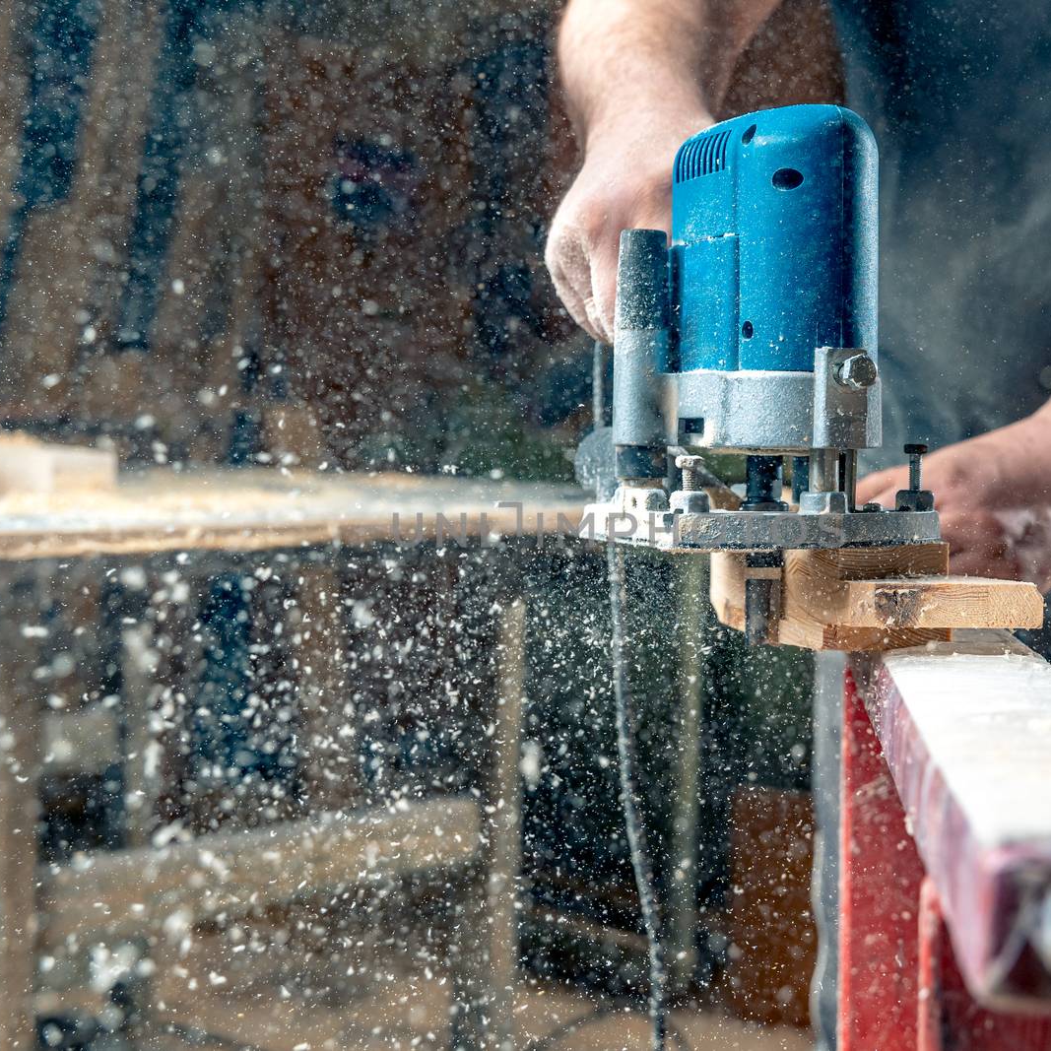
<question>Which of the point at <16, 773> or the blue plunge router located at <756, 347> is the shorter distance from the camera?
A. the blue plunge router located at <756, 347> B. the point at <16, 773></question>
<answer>A</answer>
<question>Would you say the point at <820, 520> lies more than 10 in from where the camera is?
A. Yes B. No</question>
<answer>A</answer>
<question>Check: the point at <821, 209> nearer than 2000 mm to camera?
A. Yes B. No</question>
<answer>A</answer>
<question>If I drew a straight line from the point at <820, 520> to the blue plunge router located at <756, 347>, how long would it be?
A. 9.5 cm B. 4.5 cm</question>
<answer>A</answer>
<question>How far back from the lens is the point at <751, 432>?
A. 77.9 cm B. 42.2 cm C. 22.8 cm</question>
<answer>A</answer>
